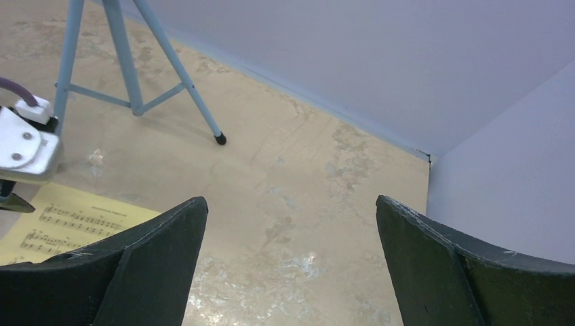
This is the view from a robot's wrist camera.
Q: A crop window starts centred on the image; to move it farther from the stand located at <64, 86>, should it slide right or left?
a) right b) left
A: a) right
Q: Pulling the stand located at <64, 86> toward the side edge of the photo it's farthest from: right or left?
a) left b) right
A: b) right
